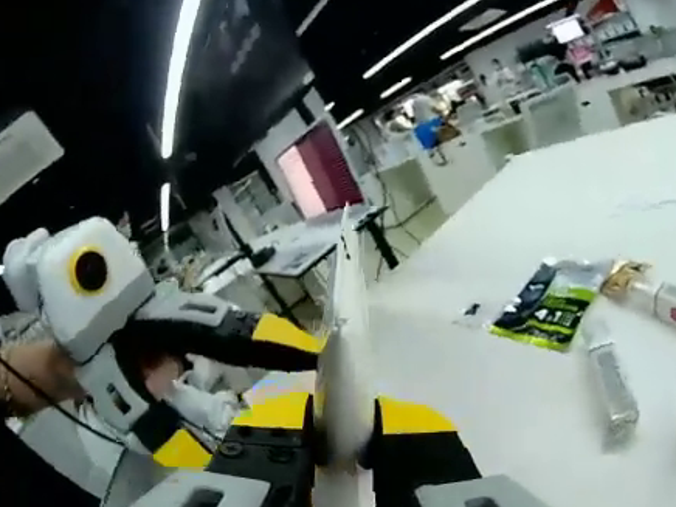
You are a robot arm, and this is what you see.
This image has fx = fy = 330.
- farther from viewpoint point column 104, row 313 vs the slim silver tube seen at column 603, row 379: slim silver tube seen at column 603, row 379
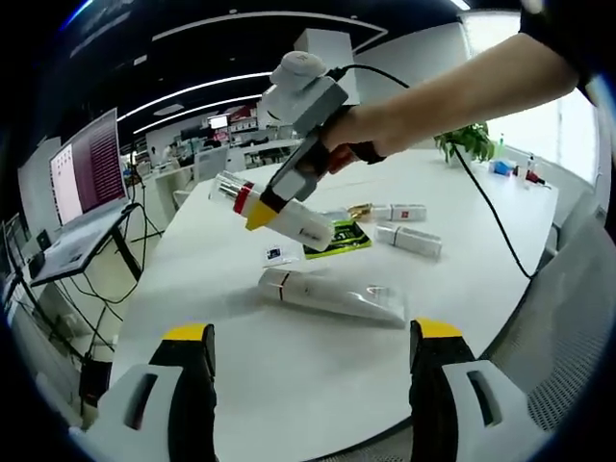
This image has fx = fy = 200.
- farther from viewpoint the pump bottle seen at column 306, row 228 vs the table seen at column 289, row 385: pump bottle
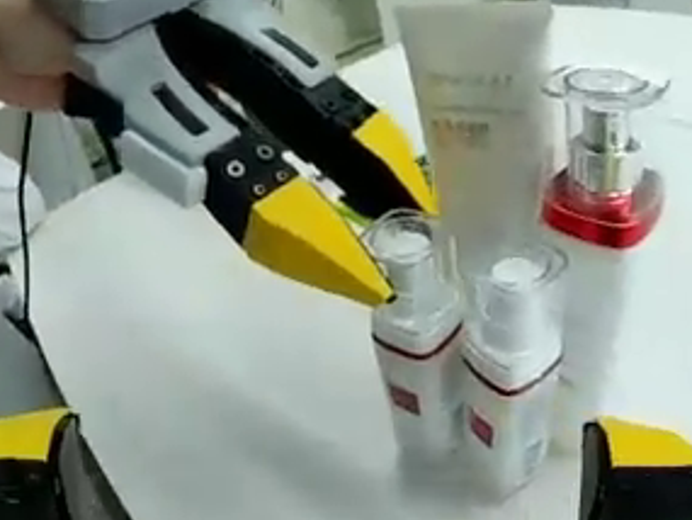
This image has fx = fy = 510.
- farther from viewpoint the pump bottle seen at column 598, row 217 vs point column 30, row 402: point column 30, row 402
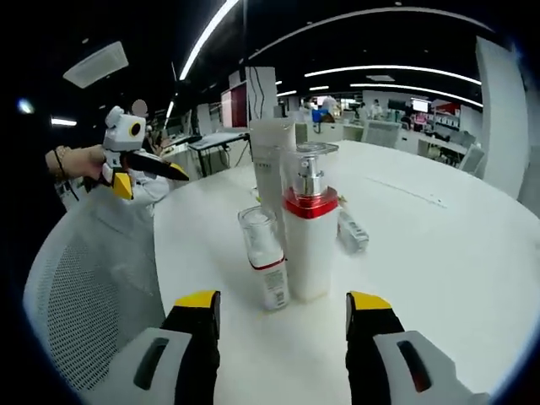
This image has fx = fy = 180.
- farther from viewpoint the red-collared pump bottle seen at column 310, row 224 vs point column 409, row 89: point column 409, row 89
